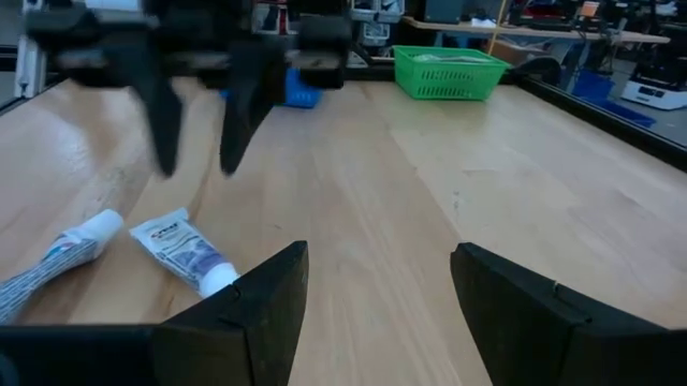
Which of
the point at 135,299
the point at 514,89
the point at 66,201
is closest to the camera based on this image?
the point at 135,299

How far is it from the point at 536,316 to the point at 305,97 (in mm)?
406

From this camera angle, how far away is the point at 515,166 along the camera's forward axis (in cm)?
35.4

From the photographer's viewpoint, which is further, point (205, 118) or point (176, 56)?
point (205, 118)

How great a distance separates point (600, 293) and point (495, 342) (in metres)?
0.181

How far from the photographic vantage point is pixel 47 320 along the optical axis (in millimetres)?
172

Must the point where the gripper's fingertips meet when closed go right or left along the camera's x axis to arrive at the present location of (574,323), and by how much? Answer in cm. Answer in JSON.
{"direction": "right", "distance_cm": 2.8}

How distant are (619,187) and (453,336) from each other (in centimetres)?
27.0

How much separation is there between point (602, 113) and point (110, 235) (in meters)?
0.571

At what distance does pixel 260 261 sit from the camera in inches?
8.55

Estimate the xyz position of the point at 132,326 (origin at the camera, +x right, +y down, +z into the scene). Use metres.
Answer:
(-0.023, 0.014, 0.038)

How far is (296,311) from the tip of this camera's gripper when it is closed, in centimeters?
3.1

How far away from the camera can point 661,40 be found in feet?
7.858

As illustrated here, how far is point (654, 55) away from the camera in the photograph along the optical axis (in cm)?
322.7

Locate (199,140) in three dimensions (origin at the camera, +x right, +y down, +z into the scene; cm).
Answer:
(-14.7, -5.5, 35.0)

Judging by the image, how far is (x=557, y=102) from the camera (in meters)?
0.539

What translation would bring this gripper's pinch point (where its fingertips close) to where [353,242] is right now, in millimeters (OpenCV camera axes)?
(-6, 13, 130)

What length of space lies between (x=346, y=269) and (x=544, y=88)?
520 millimetres

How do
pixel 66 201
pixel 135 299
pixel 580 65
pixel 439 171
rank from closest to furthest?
1. pixel 135 299
2. pixel 66 201
3. pixel 439 171
4. pixel 580 65

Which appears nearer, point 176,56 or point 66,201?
point 176,56

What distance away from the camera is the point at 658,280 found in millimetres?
229

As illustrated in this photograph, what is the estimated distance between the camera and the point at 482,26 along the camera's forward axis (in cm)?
191.0

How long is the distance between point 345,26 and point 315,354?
0.175m

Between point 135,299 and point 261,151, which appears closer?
point 135,299

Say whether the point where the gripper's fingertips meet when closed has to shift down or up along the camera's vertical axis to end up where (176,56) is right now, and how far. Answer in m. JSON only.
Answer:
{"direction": "up", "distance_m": 0.104}

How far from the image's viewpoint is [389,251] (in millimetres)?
234

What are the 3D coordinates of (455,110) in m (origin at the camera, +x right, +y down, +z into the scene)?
(0.150, -0.118, 0.487)
